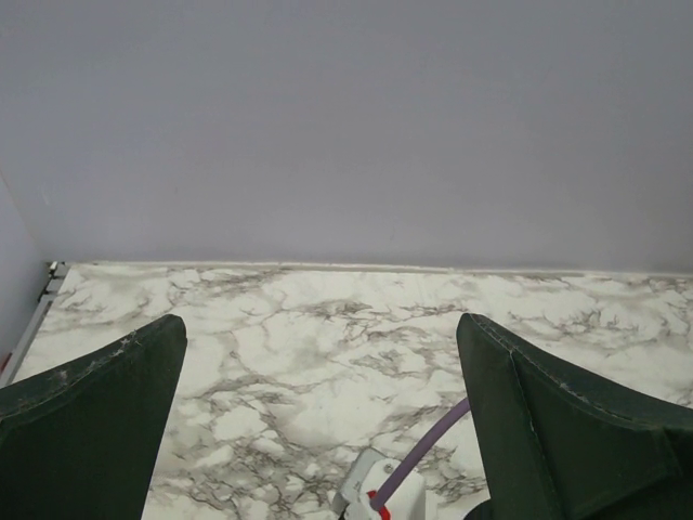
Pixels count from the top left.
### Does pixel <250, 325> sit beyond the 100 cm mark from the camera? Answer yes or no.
No.

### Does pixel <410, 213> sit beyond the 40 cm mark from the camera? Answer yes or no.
Yes.

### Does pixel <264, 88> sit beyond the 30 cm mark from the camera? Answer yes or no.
Yes.

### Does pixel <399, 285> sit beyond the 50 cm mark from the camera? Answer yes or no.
Yes.

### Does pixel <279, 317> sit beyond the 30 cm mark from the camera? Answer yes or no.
Yes.

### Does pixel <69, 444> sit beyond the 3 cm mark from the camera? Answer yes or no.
Yes.

